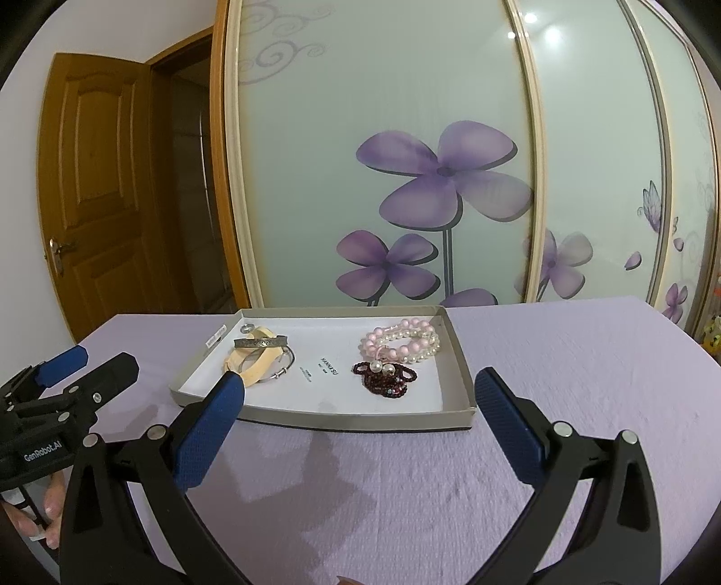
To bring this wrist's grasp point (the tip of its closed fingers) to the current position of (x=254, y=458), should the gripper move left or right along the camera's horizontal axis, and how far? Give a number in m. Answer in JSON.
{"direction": "left", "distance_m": 0.088}

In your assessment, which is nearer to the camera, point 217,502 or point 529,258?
point 217,502

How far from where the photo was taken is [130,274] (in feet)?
3.679

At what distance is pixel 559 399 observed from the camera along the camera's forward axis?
20.7 cm

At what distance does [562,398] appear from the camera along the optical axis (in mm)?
207

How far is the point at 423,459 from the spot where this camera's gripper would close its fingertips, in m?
0.115

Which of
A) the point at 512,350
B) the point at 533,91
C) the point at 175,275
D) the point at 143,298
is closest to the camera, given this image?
the point at 512,350

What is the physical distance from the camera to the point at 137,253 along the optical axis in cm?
117.8

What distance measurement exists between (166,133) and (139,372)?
1.894 m

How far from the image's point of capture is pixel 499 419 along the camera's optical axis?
0.083 m

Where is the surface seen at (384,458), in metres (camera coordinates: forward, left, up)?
(0.185, -0.019, -0.128)

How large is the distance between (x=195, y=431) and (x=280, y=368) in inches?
9.28

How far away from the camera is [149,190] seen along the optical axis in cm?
124.2

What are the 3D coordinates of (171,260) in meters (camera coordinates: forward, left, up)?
(1.530, 1.256, 0.213)

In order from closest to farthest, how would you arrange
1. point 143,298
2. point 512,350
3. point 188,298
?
point 512,350 < point 143,298 < point 188,298

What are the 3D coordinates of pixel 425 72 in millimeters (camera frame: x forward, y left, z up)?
(517, -164, 550)

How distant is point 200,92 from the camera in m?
1.647

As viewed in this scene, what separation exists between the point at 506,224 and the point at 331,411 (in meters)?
0.665

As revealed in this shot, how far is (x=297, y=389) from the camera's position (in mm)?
266

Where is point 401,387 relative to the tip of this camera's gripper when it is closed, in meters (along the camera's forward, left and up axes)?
(0.122, -0.038, -0.054)

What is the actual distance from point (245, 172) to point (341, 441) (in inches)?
27.22

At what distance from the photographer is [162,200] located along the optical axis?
4.614ft

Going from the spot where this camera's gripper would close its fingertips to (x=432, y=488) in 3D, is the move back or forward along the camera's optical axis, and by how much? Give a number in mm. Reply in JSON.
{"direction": "forward", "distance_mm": 27}

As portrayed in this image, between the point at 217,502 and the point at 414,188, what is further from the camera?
the point at 414,188

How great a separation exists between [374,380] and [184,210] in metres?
2.058

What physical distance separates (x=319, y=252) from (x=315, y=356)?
451mm

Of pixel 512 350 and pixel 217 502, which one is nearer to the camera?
pixel 217 502
